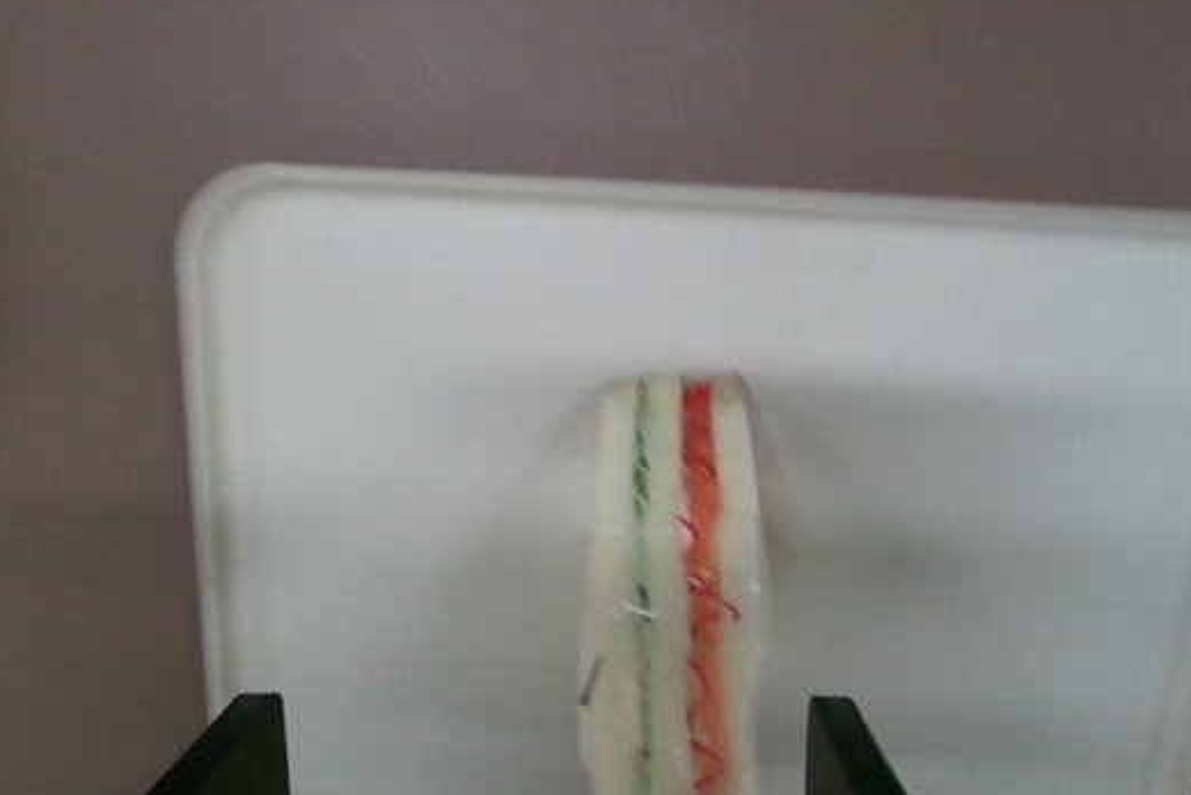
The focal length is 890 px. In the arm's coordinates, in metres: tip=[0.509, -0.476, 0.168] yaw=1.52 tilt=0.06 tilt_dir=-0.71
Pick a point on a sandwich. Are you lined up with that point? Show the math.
Sandwich: pixel (672, 610)
Spot straight below the gripper: (594, 498)
Offset right in the picture ≈ 0.025 m
Offset up in the picture ≈ -0.027 m
Picture right, in the arm's axes = (cos(yaw), sin(yaw)) = (cos(1.52), sin(1.52)) = (0.051, 0.999)
Picture up, in the arm's axes = (-sin(yaw), cos(yaw)) = (-0.999, 0.051)
Move = offset right × picture right + offset up × picture up = 0.025 × (0.051, 0.999) + (-0.027) × (-0.999, 0.051) = (0.028, 0.024) m
Goal = tip + move = (0.509, -0.476) + (0.028, 0.024) = (0.537, -0.452) m
Distance to move = √(0.028² + 0.024²) = 0.037 m
Lined up (within 0.02 m)? 0.037 ≥ 0.02, so no
